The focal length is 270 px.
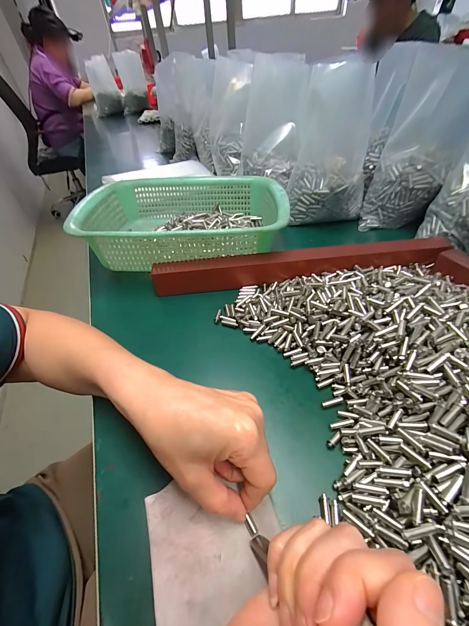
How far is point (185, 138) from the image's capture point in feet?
2.52

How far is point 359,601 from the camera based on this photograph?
90mm

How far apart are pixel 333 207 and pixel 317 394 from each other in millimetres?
340

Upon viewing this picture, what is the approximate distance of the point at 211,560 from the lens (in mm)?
169

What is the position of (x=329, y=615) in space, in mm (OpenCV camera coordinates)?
(34, 107, 90)

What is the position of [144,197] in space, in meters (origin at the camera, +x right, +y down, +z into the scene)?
(-0.164, -0.208, 0.504)

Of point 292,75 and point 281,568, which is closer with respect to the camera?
point 281,568

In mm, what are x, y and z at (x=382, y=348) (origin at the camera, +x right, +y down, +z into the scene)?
(131, 32, 237)

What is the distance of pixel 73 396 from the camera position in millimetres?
500

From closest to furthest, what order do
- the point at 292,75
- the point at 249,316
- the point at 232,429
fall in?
the point at 232,429, the point at 249,316, the point at 292,75

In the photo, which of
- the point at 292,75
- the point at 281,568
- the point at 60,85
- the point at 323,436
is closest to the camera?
the point at 281,568

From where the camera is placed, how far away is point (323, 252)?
1.195 ft

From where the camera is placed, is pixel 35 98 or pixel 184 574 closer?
pixel 184 574

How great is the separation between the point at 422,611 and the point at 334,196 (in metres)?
0.47

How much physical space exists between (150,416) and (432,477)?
0.19m

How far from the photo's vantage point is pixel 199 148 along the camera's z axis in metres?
0.73

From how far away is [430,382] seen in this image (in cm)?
20.4

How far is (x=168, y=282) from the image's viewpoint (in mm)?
361

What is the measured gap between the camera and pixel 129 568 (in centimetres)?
17.2

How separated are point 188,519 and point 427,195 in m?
0.52

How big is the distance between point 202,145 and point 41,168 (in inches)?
87.58

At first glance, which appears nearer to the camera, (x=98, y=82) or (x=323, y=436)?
(x=323, y=436)

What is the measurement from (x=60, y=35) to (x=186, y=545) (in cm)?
246.6
